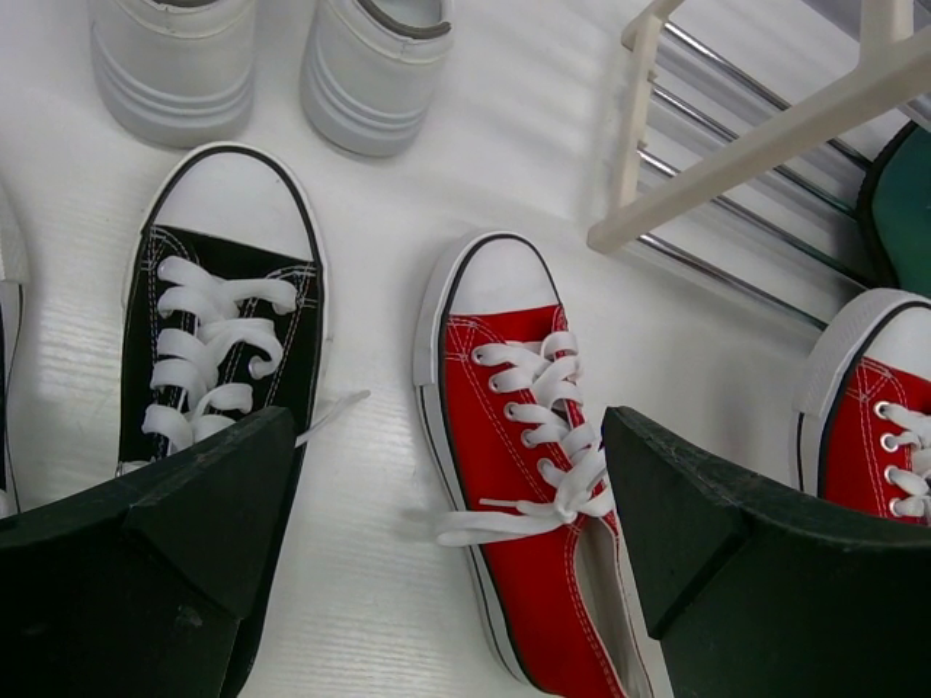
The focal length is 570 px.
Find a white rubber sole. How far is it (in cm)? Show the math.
Position in the image: (838, 348)
Edge pixels: (795, 461), (881, 289)
Apparent span = √((881 - 795)² + (461 - 289)²) = 192 px
Physical span ≈ 10.9 cm
Depth = focal length × physical span / apparent span = 570 × 10.9 / 192 = 32.4 cm
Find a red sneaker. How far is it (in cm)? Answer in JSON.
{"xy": [518, 454], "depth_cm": 28.3}
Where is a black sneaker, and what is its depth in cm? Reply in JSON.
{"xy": [15, 269], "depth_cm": 22.9}
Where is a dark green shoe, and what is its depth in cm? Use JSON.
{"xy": [893, 204], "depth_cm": 44.1}
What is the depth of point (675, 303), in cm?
40.5
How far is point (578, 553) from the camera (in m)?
0.282
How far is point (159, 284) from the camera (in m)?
0.228
